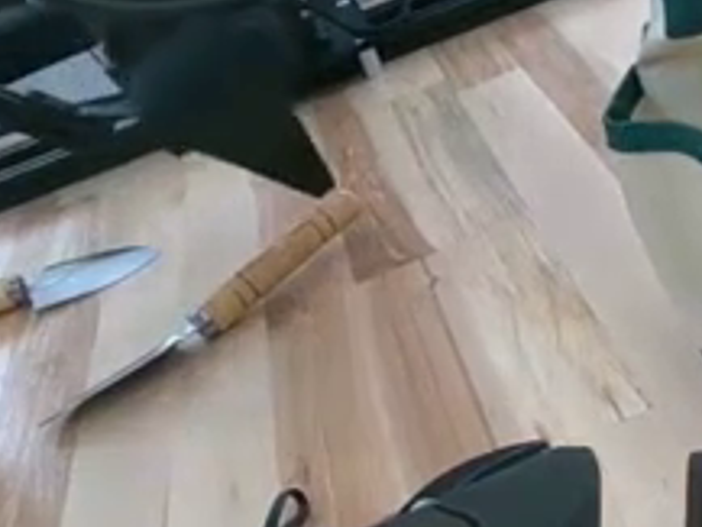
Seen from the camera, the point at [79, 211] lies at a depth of 70.1 cm.
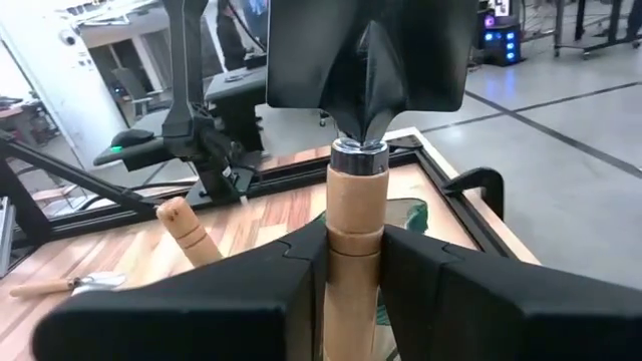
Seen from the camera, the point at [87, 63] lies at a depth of 377.4 cm.
